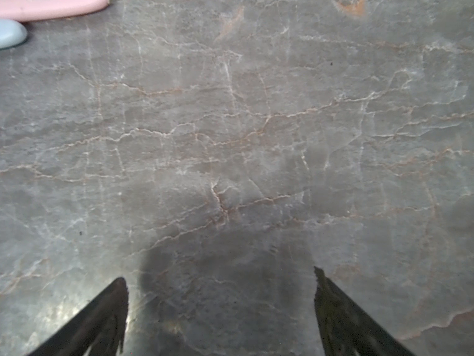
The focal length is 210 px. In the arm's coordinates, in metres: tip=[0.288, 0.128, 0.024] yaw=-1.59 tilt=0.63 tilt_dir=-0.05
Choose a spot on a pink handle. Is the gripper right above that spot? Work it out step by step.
Pink handle: at (27, 6)
Spot straight below the gripper: (220, 282)
Error right in the image ≈ -0.110 m
Error up in the image ≈ 0.139 m
Image right, in the arm's axes = (cos(yaw), sin(yaw)) = (cos(-1.59), sin(-1.59)) = (-0.019, -1.000)
Image up, in the arm's axes = (-sin(yaw), cos(yaw)) = (1.000, -0.019)
Move = error right · image right + error up · image up = -0.110 · (-0.019, -1.000) + 0.139 · (1.000, -0.019) = (0.141, 0.107) m
Goal = tip + move = (0.288, 0.128) + (0.141, 0.107) = (0.429, 0.235) m
Length of the move = √(0.141² + 0.107²) = 0.177 m
Lined up (within 0.02 m)? 0.177 ≥ 0.02, so no
